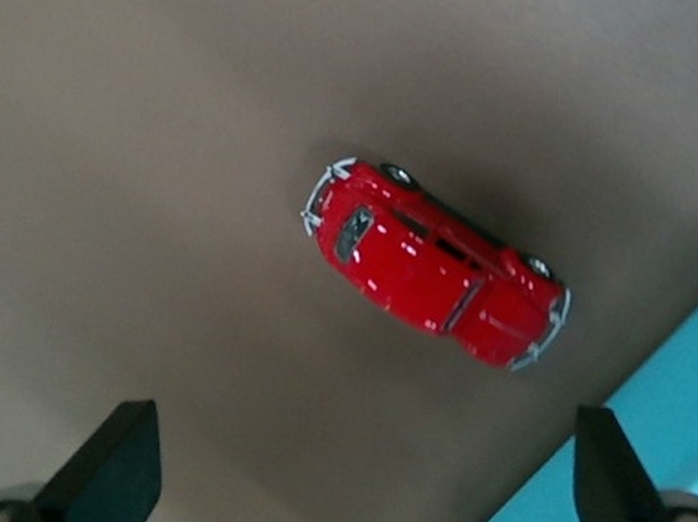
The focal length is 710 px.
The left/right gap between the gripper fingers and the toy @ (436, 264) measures 0.7 inches right.
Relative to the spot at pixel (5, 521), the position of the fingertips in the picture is higher.
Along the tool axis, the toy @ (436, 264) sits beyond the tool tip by 3.8 inches.
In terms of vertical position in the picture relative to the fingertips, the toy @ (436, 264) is further up.
